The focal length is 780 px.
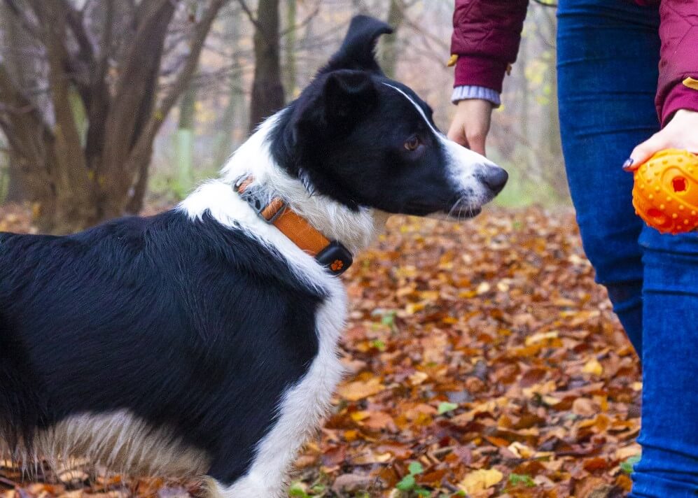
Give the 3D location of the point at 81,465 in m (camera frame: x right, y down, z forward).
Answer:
(-0.97, 0.78, 2.80)

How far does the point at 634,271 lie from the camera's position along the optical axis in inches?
95.2

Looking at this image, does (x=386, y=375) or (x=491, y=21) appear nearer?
(x=491, y=21)

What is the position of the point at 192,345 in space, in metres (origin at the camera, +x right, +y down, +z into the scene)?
(-0.48, 0.30, 2.39)

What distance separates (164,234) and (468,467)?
1782 millimetres

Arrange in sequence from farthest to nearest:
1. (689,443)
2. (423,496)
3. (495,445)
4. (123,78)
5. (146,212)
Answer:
(146,212) → (123,78) → (495,445) → (423,496) → (689,443)

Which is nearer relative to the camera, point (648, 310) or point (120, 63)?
point (648, 310)

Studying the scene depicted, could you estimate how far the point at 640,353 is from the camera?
2.50 meters

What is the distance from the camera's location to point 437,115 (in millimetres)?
19266

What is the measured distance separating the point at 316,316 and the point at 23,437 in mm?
988

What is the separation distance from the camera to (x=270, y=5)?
24.3 ft

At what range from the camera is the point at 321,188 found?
2.61 metres

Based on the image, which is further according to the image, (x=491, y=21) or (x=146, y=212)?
(x=146, y=212)

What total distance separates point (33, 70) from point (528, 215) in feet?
24.1

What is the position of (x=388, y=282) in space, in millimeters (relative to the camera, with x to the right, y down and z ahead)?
(382, 318, 7422)

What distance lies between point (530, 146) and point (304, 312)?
13.2 m

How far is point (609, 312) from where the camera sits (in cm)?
583

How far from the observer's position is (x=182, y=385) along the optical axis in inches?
94.7

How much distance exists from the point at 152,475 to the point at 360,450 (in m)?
1.33

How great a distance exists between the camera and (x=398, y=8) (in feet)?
31.2

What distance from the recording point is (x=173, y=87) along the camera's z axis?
732 centimetres

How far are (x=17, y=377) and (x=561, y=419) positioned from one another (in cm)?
271

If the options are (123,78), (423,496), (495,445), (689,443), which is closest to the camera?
(689,443)
